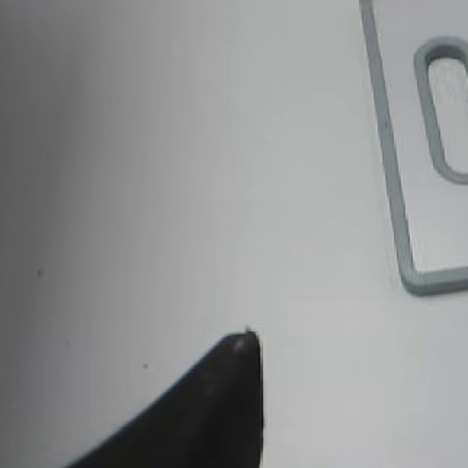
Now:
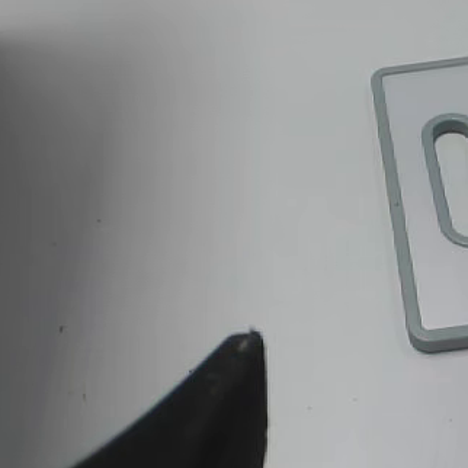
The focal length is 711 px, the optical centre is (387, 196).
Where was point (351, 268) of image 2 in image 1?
[340, 206]
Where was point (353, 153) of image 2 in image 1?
[341, 81]
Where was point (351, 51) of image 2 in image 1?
out of view
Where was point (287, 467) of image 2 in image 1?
[278, 413]
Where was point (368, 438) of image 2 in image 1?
[360, 383]
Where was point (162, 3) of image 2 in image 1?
out of view
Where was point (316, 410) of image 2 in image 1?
[306, 355]
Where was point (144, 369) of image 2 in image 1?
[129, 315]
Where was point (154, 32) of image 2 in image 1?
out of view
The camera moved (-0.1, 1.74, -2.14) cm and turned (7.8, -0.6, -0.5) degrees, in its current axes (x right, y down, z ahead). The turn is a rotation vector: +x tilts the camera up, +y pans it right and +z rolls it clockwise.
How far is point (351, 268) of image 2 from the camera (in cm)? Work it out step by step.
Same point in image 1: (340, 206)
Lens distortion: small
With the camera's turn undone = (340, 206) rotated by (-7.8, 0.6, 0.5) degrees = (346, 303)
Shift in y = 303 - 268 = 35 px
Pixels from centre = 303 - 196 = 107 px
Depth = (focal length * move down - pixels from centre * move ahead) / shift = (711 * 1.74 - 107 * (-2.14)) / 35 = (1237.14 - (-228.98)) / 35 = 1466.12 / 35 = 41.9 cm
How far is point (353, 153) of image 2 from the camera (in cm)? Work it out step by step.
Same point in image 1: (341, 81)
Lens distortion: small
With the camera's turn undone = (341, 81) rotated by (-7.8, 0.6, 0.5) degrees = (350, 178)
Shift in y = 178 - 153 = 25 px
Pixels from centre = 178 - 196 = -18 px
Depth = (focal length * move down - pixels from centre * move ahead) / shift = (711 * 1.74 - (-18) * (-2.14)) / 25 = (1237.14 - 38.52) / 25 = 1198.62 / 25 = 47.9 cm
